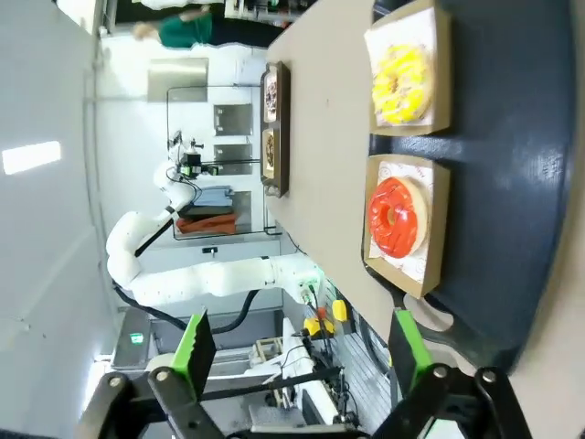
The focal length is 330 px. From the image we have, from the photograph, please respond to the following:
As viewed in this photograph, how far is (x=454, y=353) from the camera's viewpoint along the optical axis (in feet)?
0.942

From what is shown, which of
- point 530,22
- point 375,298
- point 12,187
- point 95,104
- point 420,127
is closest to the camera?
point 530,22

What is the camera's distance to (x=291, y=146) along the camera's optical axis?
0.878 meters

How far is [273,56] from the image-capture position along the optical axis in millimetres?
979

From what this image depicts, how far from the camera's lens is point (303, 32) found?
699mm

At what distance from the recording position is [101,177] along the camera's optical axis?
12.672 ft

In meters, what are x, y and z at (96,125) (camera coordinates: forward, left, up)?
(3.723, 2.670, 1.349)

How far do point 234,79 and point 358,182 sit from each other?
413.6 centimetres

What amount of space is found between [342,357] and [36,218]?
275.5 cm

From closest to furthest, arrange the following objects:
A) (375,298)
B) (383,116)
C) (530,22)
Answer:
(530,22), (383,116), (375,298)

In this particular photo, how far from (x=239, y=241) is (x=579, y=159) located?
174.12 inches

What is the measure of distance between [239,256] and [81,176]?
2362mm

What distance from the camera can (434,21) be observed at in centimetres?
26.3

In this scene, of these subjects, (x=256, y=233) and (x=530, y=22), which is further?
(x=256, y=233)

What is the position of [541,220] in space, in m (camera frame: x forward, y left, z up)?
(0.212, -0.194, 0.005)

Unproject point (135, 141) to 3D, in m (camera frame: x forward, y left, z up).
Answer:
(3.900, 2.108, 1.122)

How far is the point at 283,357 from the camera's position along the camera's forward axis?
1.294 m

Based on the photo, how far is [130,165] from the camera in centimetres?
393.4

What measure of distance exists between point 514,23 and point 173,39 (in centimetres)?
301.7

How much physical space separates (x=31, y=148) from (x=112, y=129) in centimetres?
174.5

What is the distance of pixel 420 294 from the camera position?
1.070 feet

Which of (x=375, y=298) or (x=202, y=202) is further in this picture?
(x=202, y=202)

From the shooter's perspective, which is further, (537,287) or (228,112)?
(228,112)
